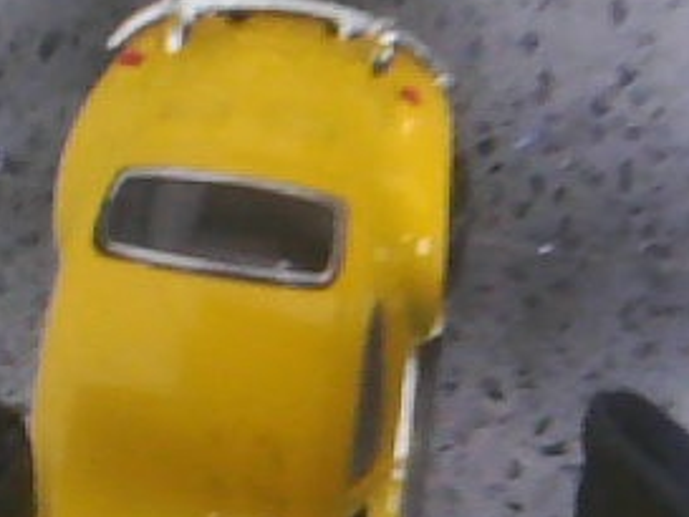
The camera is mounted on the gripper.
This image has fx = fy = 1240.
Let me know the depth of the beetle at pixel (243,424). About 0.119 m from the camera.
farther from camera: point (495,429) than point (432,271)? Yes.
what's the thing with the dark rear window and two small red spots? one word Car
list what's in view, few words Yellow toy car, speckled grey surface, dark gripper tips
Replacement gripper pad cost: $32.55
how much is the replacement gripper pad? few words $32.55
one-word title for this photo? Beetle
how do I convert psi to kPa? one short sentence Multiply the psi value by about 6.895 to get kPa.
